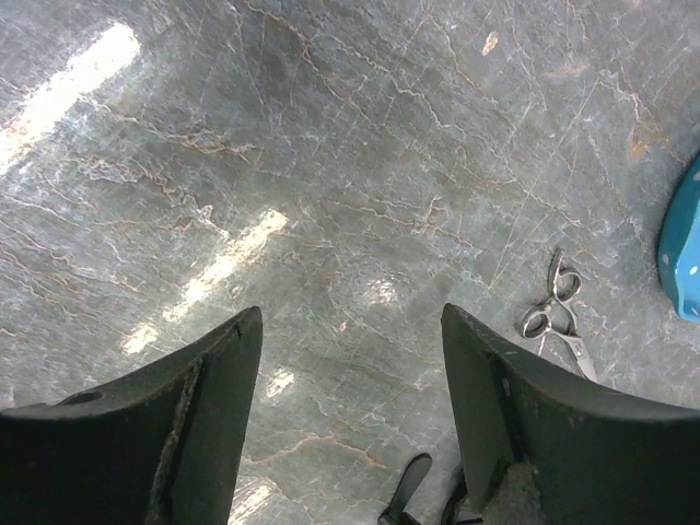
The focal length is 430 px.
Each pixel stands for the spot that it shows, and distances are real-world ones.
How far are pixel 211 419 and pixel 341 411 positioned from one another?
0.181m

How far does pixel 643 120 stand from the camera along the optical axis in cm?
24.7

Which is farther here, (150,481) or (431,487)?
(431,487)

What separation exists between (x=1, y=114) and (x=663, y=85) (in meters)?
0.314

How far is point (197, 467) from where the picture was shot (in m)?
0.091

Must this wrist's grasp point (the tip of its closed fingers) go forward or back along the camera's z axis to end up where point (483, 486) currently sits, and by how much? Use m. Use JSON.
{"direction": "back", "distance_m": 0.047}

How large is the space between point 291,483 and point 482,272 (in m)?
0.187

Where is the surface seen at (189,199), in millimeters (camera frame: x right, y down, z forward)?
(-70, -27, 180)

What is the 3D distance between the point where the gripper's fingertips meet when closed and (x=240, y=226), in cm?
7.6

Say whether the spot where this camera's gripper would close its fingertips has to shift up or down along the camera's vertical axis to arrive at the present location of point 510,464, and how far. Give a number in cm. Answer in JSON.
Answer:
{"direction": "down", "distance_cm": 2.1}

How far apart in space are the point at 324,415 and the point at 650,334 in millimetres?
283

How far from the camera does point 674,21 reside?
0.223 meters

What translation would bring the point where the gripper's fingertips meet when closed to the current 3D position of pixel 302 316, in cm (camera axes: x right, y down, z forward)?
(-2.7, 0.9, 7.7)

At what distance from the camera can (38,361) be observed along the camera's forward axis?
0.189 m

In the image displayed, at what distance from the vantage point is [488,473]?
0.324 ft

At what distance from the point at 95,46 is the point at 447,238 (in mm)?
178

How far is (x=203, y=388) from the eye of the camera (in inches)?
3.70

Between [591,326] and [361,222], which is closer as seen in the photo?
[361,222]

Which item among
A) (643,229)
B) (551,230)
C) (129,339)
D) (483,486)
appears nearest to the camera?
(483,486)

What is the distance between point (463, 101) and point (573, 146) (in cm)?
8.0

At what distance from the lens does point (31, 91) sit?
146 mm

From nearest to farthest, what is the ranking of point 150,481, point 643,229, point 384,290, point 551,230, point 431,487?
point 150,481, point 384,290, point 551,230, point 643,229, point 431,487

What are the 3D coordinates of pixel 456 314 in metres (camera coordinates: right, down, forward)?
(0.031, 0.016, 0.134)

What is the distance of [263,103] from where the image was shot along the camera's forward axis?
173 millimetres

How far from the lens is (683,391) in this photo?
0.425 m

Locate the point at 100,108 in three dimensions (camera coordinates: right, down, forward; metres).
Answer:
(-0.094, -0.057, 0.155)

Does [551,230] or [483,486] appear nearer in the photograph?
[483,486]
